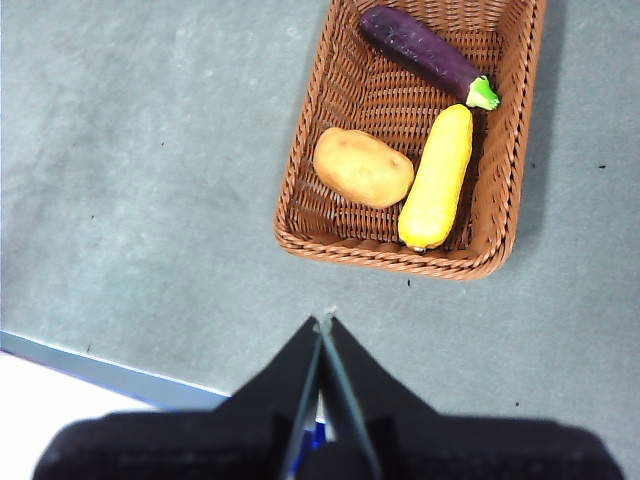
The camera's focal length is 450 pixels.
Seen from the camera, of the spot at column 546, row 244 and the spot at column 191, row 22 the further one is the spot at column 191, row 22.
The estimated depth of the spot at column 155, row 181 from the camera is 53 cm.
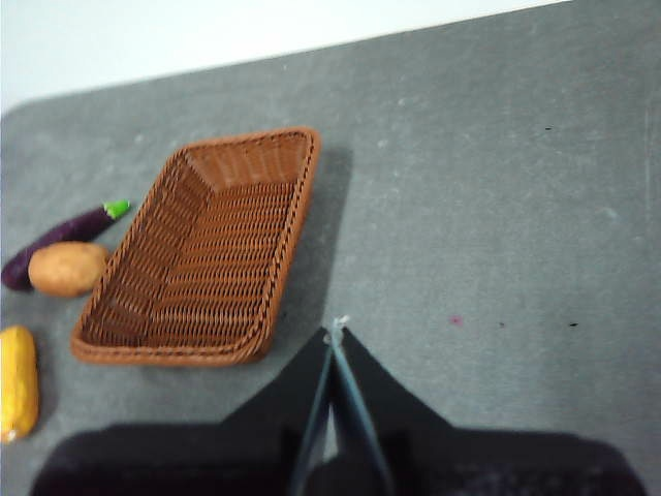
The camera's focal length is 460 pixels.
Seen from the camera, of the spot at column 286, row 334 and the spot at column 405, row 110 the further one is the spot at column 405, row 110.
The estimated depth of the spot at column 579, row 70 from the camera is 55 cm.
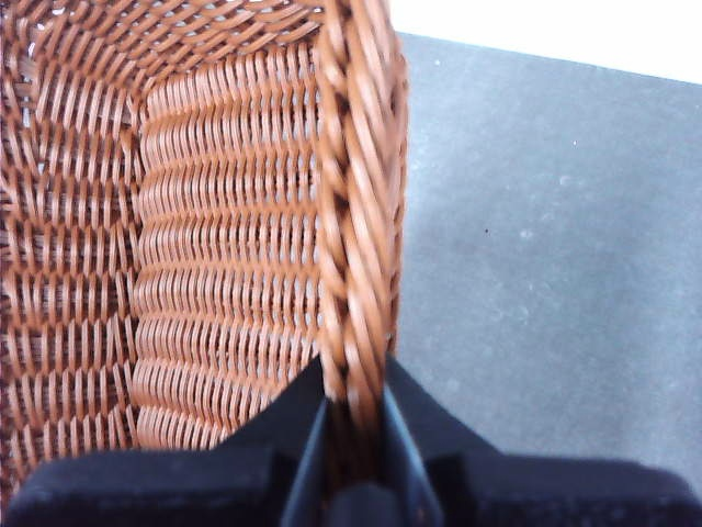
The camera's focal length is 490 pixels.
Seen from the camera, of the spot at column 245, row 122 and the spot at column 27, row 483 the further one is the spot at column 245, row 122.
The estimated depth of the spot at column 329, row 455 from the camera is 11 cm.
